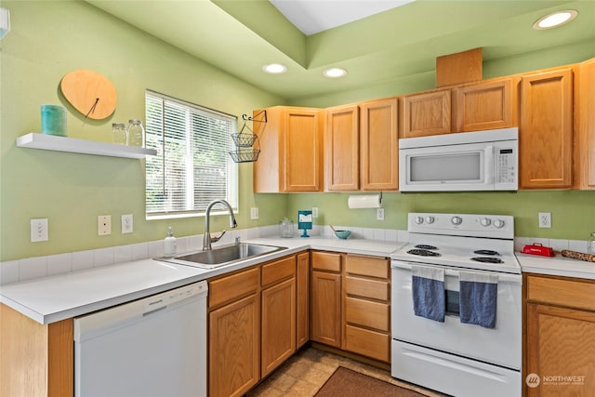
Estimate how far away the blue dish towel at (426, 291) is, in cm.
197.0
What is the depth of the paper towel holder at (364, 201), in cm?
282.0
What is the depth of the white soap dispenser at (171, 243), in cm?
199.9
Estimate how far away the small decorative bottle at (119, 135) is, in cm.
176.6
